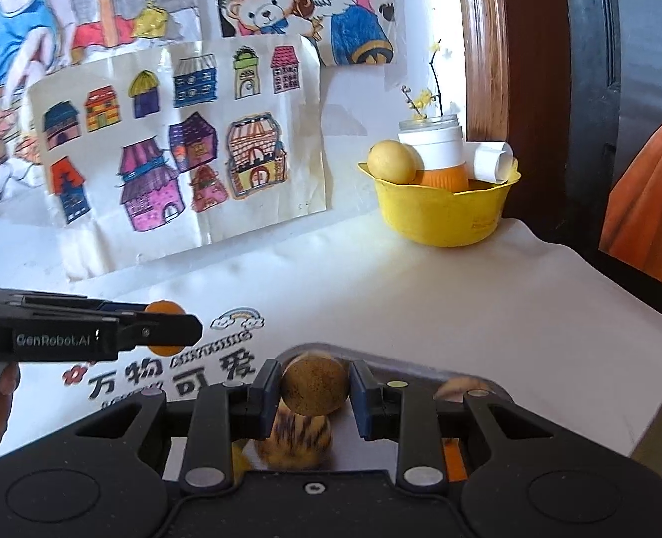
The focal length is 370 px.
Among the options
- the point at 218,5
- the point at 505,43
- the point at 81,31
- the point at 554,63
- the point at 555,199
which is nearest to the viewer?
the point at 81,31

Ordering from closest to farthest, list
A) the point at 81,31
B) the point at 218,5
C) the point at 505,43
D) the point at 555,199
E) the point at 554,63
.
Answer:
1. the point at 81,31
2. the point at 218,5
3. the point at 505,43
4. the point at 554,63
5. the point at 555,199

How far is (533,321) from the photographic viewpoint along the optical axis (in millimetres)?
341

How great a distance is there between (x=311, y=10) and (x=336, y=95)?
5.09 inches

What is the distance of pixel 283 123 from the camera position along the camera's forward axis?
462 millimetres

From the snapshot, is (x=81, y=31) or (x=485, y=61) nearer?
(x=81, y=31)

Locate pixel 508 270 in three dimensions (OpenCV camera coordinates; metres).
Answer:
(0.218, 0.000, 0.421)

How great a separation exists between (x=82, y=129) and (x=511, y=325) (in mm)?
511

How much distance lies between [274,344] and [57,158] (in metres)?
0.330

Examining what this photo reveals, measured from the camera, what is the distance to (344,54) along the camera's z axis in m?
0.457

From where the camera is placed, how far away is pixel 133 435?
0.062 metres

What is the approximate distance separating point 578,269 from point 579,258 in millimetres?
27

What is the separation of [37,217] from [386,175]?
17.02 inches

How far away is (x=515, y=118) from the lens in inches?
18.58

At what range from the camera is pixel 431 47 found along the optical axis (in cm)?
49.5

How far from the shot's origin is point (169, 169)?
16.29 inches

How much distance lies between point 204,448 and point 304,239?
47.7 cm

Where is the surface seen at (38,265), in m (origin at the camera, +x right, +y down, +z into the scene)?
(-0.375, -0.009, 0.371)

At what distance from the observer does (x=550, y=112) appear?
514mm

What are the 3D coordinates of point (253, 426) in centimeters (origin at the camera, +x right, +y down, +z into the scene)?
(-2.1, 4.3, 9.4)

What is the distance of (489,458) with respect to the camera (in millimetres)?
58

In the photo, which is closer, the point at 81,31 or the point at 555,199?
the point at 81,31

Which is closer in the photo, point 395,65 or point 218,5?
point 218,5
